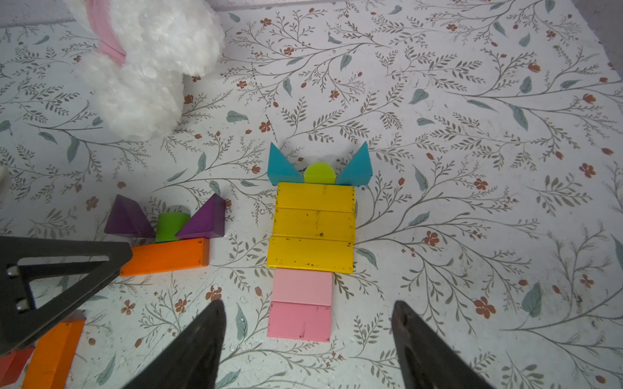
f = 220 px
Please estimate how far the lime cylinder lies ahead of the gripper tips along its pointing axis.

approx. 16.3 centimeters

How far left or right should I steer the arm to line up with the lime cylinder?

right 1.0 centimeters

